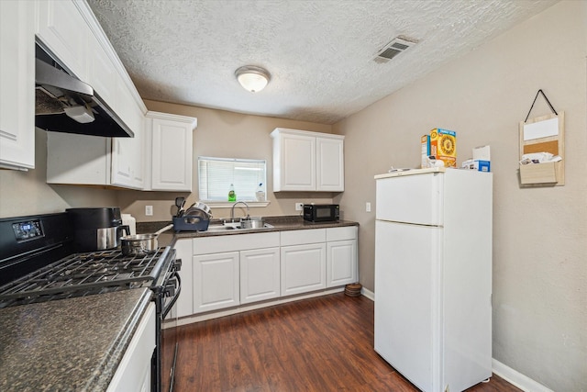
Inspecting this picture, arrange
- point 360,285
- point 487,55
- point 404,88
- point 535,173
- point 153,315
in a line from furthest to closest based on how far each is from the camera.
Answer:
point 360,285 > point 404,88 > point 487,55 > point 535,173 > point 153,315

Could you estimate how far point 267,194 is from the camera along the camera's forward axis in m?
3.32

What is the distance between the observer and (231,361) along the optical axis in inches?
69.5

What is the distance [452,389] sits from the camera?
4.68 feet

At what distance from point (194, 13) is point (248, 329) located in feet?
8.41

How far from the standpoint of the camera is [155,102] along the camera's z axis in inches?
109

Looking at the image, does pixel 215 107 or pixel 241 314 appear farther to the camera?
pixel 215 107

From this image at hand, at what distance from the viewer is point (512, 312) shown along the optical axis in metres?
1.59

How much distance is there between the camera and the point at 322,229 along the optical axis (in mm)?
2881

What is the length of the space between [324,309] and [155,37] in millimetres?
2925

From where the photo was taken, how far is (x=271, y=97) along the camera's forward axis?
2.71m

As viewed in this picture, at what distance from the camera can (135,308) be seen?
77 centimetres

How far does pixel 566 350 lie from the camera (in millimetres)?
1340

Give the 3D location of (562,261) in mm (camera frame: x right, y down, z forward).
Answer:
(1609, 389, 1367)

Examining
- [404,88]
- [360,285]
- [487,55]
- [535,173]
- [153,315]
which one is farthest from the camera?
[360,285]

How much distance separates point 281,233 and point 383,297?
4.14ft

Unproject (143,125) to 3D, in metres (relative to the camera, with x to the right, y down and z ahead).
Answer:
(-1.57, -0.74, 2.39)

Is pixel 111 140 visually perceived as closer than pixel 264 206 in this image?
Yes

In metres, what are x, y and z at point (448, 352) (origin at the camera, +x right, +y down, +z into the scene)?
(0.95, 0.97, 1.41)

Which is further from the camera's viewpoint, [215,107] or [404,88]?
[215,107]

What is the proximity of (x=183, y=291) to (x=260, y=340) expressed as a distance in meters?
0.86

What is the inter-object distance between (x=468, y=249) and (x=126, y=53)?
9.72 ft

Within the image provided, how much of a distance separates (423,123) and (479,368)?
2.00m
